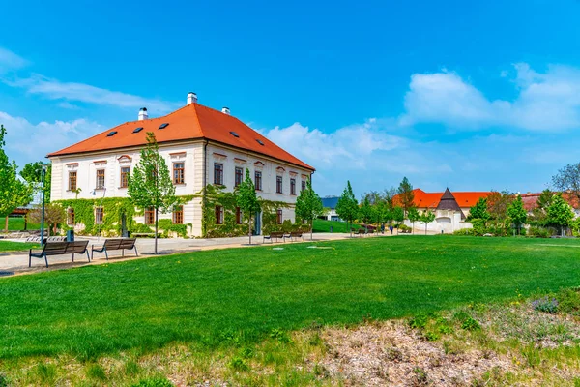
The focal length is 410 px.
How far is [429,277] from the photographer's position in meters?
10.9

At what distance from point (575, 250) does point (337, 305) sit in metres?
18.1

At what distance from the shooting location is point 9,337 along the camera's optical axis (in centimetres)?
555

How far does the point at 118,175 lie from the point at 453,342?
3442 centimetres

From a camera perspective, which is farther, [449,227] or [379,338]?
[449,227]

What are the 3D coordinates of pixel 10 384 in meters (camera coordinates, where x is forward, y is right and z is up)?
(4.13, -2.84, -1.94)

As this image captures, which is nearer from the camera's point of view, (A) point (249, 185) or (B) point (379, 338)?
(B) point (379, 338)

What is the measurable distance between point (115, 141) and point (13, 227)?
1795 cm

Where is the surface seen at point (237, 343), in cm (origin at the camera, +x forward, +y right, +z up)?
(534, -69, -197)

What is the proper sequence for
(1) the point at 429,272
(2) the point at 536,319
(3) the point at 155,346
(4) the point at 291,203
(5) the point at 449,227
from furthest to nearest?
(5) the point at 449,227
(4) the point at 291,203
(1) the point at 429,272
(2) the point at 536,319
(3) the point at 155,346

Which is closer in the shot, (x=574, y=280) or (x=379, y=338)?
(x=379, y=338)

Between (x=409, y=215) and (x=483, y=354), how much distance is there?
54833 millimetres

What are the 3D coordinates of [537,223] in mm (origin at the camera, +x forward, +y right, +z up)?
(47875, 29205, -3587)

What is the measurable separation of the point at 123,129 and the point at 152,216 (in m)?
11.9

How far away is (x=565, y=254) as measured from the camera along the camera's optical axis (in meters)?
17.2

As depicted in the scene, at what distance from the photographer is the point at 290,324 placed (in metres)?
6.21

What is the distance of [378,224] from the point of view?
5653 centimetres

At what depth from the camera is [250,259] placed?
14.7 metres

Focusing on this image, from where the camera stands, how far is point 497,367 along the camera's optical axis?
4785mm

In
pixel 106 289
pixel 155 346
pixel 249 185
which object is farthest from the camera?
pixel 249 185

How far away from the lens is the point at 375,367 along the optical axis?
4.82 m

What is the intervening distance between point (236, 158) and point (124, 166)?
9.68 meters

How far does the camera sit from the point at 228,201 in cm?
3391
